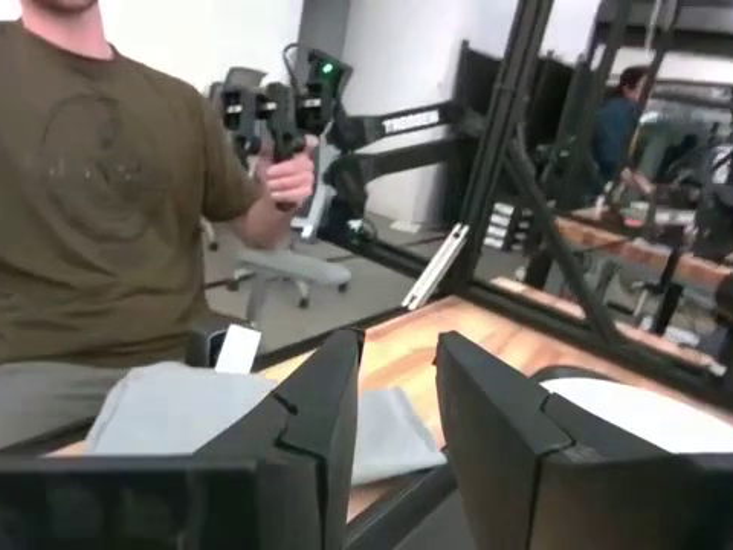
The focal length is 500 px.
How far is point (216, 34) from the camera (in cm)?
350.7
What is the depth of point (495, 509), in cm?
7.4
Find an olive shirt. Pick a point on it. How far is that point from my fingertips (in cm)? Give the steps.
Where the fingertips would meet: at (408, 359), depth ≈ 10.9 cm
Olive shirt: at (60, 147), depth ≈ 58.5 cm
Ahead = object depth - fingertip depth = 58.5 - 10.9 = 47.6 cm
Right of the fingertips ≈ -36.4 cm
Down from the fingertips ≈ -16.8 cm
Total distance = sqrt(ahead^2 + right^2 + down^2) = sqrt(47.6^2 + (-36.4)^2 + (-16.8)^2) = 62.2 cm
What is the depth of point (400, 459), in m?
0.35
